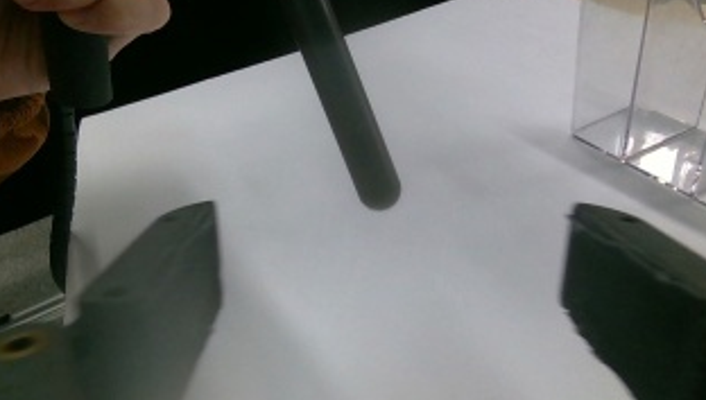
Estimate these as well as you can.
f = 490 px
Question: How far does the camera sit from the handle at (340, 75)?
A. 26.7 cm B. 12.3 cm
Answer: B

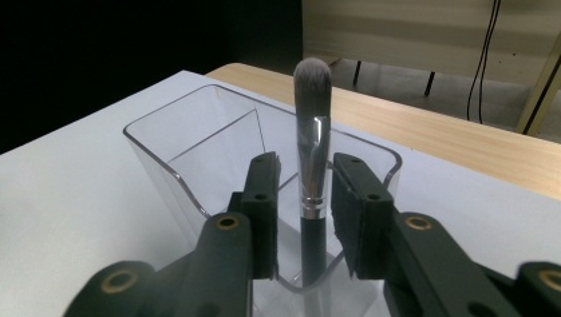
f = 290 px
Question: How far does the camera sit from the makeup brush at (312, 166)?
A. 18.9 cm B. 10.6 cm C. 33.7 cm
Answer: B

